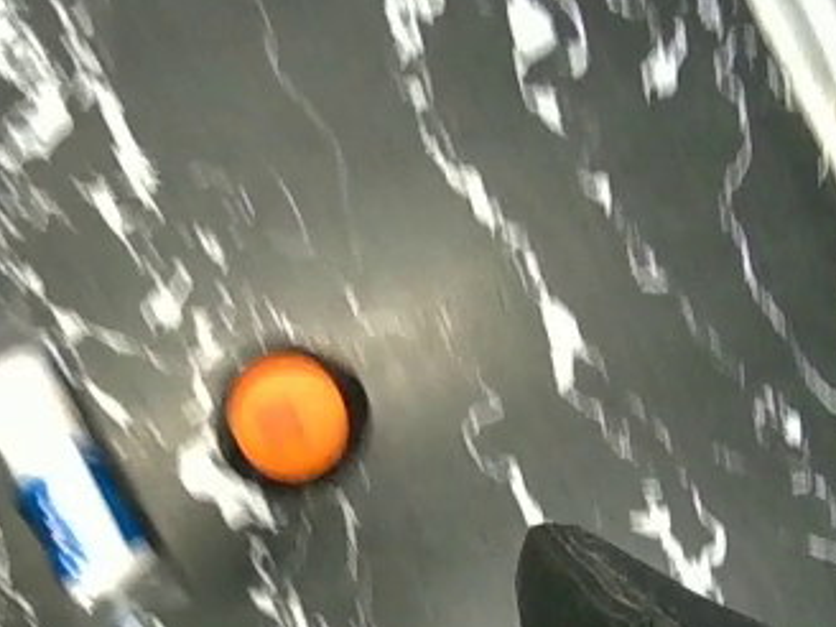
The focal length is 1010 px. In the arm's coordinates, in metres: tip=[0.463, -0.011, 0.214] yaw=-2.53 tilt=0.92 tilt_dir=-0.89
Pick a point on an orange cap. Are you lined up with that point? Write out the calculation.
Orange cap: at (286, 403)
Going straight down, the gripper lands at: (292, 495)
Gap right in the image ≈ 0.003 m
Gap up in the image ≈ 0.026 m
Image right, in the arm's axes = (cos(yaw), sin(yaw)) = (cos(-2.53), sin(-2.53)) = (-0.819, -0.574)
Image up, in the arm's axes = (-sin(yaw), cos(yaw)) = (0.574, -0.819)
Move = gap right · image right + gap up · image up = 0.003 · (-0.819, -0.574) + 0.026 · (0.574, -0.819) = (0.012, -0.023) m
Target = tip + move = (0.463, -0.011) + (0.012, -0.023) = (0.475, -0.034) m
Distance to move = √(0.012² + (-0.023)²) = 0.026 m
Lined up (within 0.02 m)? 0.026 ≥ 0.02, so no
